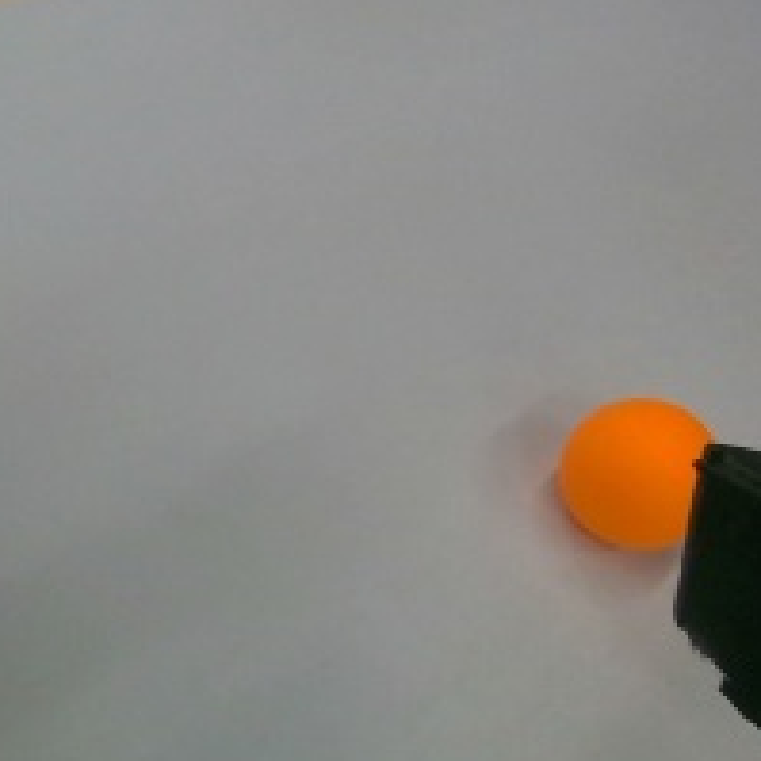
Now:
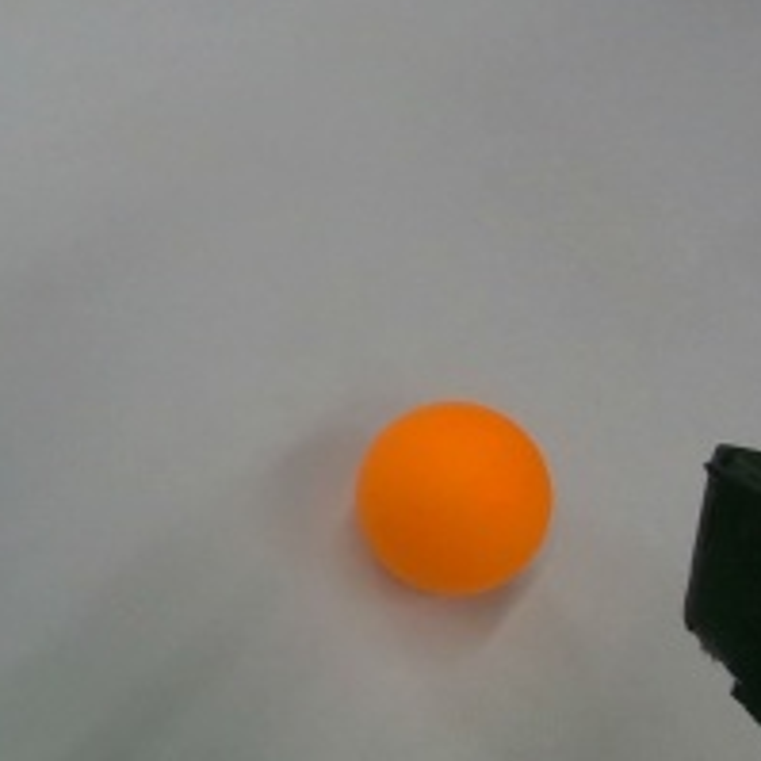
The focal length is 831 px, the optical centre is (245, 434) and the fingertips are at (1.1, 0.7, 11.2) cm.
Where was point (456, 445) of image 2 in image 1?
[645, 432]
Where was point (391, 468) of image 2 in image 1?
[590, 447]
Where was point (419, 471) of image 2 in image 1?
[613, 450]
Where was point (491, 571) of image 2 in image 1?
[668, 531]
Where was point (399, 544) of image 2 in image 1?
[594, 508]
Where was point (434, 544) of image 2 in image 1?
[626, 506]
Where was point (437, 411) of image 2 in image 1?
[631, 404]
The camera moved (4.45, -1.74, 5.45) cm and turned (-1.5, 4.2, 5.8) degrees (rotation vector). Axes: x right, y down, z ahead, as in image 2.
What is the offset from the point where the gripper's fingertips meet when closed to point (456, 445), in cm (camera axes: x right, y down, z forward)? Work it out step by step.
Same point in image 1: (645, 432)
Lens distortion: small
Without the rotation = (645, 432) rotated by (1.5, -4.2, -5.8) degrees = (570, 375)
Disparity in x = 570 - 456 = 114 px
Pixels from centre = 570 - 245 = 325 px
Depth = (focal length * move right - pixels from centre * move ahead) / disparity = (831 * 4.45 - 325 * 5.45) / 114 = (3697.95 - 1771.25) / 114 = 1926.7 / 114 = 16.9 cm
Right of the camera = (x - centre x) * depth / focal length = (456 - 245) * 16.9 / 831 = 4.3 cm
Down from the camera = (y - centre y) * depth / focal length = (445 - 434) * 16.9 / 831 = 0.2 cm
Offset = (right, down, depth) - fingertips = (4.3, 0.2, 16.9) - (1.1, 0.7, 11.2) = (3.2, -0.5, 5.7) cm
Between the fingers? no
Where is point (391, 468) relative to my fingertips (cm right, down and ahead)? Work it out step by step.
Same point in image 1: (590, 447)
Lens distortion: small
Without the rotation = (590, 447) rotated by (1.5, -4.2, -5.8) degrees = (519, 394)
Disparity in x = 519 - 391 = 128 px
Pixels from centre = 519 - 245 = 274 px
Depth = (focal length * move right - pixels from centre * move ahead) / disparity = (831 * 4.45 - 274 * 5.45) / 128 = (3697.95 - 1493.3) / 128 = 2204.65 / 128 = 17.2 cm
Right of the camera = (x - centre x) * depth / focal length = (391 - 245) * 17.2 / 831 = 3.0 cm
Down from the camera = (y - centre y) * depth / focal length = (468 - 434) * 17.2 / 831 = 0.7 cm
Offset = (right, down, depth) - fingertips = (3.0, 0.7, 17.2) - (1.1, 0.7, 11.2) = (1.9, 0.0, 6.0) cm
Between the fingers? no
